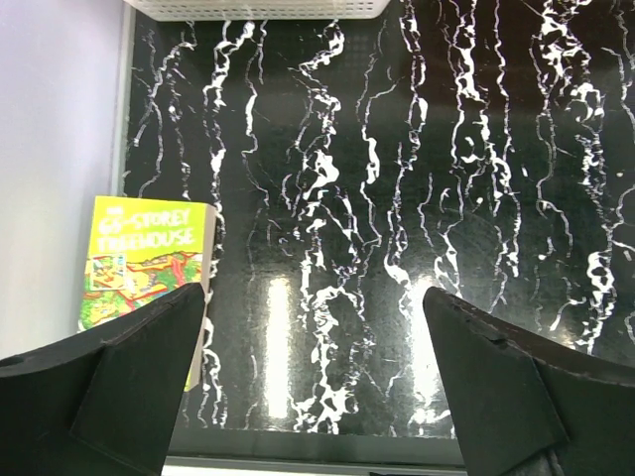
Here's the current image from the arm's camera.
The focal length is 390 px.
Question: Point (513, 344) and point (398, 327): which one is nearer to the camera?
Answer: Point (513, 344).

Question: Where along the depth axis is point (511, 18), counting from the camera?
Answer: 0.440 m.

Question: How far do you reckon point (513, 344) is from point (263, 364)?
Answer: 0.370 m.

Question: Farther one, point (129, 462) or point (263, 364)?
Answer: Point (263, 364).

